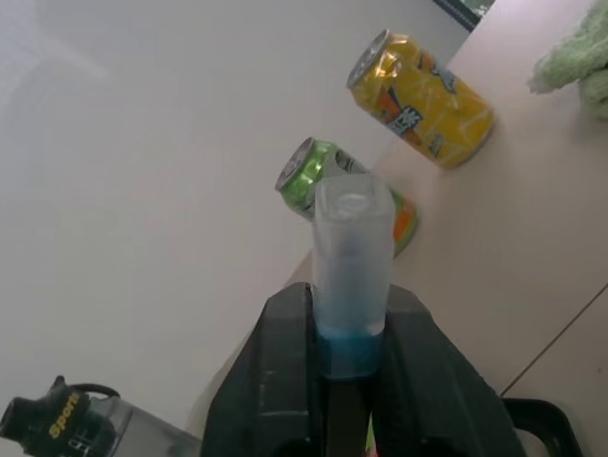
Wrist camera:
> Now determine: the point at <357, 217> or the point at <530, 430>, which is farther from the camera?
point at <530, 430>
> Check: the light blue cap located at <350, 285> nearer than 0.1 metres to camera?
yep
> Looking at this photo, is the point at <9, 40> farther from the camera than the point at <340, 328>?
yep
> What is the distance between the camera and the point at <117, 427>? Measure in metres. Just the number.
0.416
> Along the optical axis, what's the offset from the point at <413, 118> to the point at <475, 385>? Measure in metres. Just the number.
-0.319
